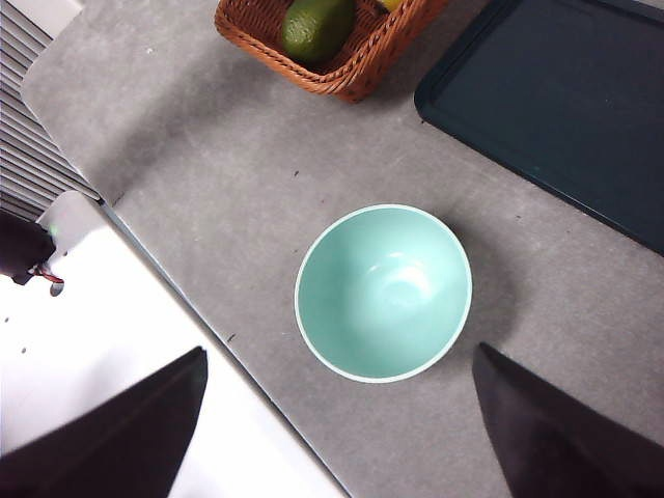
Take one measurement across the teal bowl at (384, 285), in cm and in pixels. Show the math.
Actual size ≈ 12.0 cm
Edges: (383, 204), (383, 382)
Size in the image = 382 - 204 = 178 px
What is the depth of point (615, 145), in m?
0.33
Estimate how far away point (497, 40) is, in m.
0.40
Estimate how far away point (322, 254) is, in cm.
33.8
